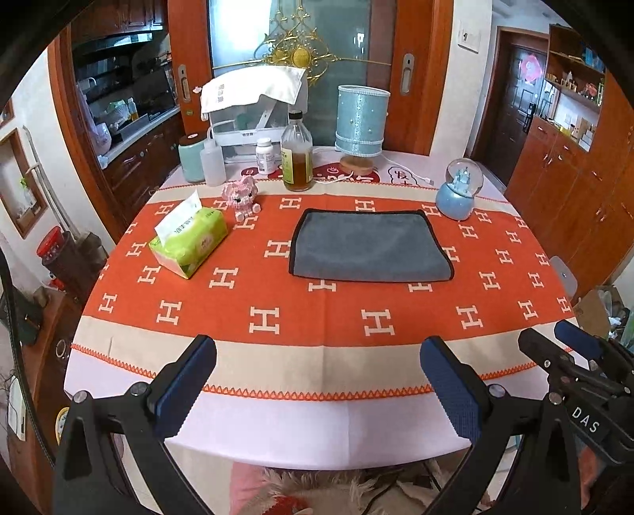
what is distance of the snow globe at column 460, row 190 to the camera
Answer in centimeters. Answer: 48.7 cm
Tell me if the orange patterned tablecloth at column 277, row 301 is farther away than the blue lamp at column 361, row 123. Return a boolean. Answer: false
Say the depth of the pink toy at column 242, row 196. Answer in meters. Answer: 0.482 m
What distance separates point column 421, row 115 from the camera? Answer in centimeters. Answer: 68.1 cm
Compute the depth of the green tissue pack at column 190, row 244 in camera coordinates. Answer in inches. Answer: 15.2 in
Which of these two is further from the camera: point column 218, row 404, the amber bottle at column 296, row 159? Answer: the amber bottle at column 296, row 159
